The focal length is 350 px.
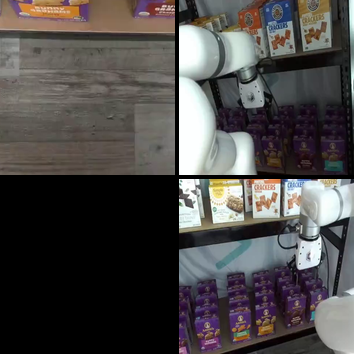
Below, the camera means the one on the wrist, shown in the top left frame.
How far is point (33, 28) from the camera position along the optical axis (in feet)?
2.300

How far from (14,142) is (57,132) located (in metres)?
0.093

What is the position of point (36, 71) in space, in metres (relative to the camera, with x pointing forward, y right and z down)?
(0.756, -0.110, -0.034)

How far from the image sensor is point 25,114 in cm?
74.1

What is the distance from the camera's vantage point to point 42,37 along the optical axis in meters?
0.767

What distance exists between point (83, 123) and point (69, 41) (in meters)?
0.181

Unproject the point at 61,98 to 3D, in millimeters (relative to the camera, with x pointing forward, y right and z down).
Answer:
(748, -55, 24)

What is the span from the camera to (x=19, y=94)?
748mm

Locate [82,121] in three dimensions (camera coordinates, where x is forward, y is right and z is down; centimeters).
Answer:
(74.1, -1.2, 7.2)

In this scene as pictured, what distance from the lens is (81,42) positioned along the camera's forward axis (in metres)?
0.767

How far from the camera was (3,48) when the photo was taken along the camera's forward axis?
762 mm

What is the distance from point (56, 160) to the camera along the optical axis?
0.727 m

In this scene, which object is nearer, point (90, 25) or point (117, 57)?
point (90, 25)

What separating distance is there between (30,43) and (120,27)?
20.0cm

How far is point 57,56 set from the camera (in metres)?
0.762

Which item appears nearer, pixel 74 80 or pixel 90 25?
pixel 90 25

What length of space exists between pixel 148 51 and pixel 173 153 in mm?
230

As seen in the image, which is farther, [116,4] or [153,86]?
[153,86]

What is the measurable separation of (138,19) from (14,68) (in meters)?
0.280

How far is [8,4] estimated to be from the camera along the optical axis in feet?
2.304

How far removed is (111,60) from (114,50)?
2.3 centimetres
